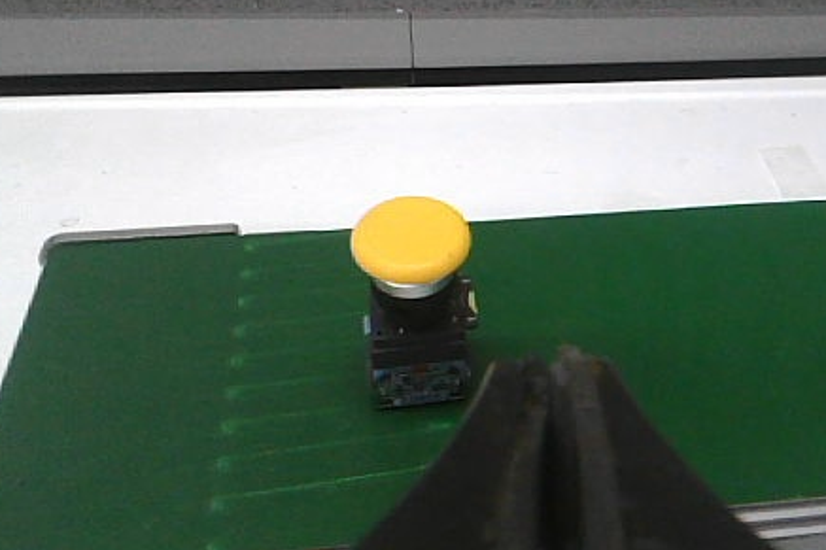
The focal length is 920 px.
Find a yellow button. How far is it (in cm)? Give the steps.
Location: (414, 239)
Edges: (352, 240), (469, 240)
Apparent size = 469 - 352 = 117 px
Physical size ≈ 3.7 cm
Depth = focal length · physical size / apparent size = 920 · 3.7 / 117 = 29.1 cm
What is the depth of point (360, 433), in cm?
32.7
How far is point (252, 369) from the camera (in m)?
0.346
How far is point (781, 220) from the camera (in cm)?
42.2
